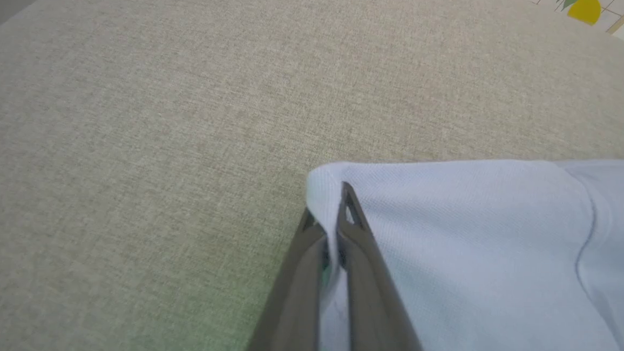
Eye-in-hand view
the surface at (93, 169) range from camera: 122 millimeters
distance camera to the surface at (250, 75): 151 millimeters
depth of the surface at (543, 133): 147 millimeters
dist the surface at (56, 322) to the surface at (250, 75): 139 millimeters
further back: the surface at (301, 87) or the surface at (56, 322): the surface at (301, 87)
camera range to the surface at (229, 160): 126 millimeters
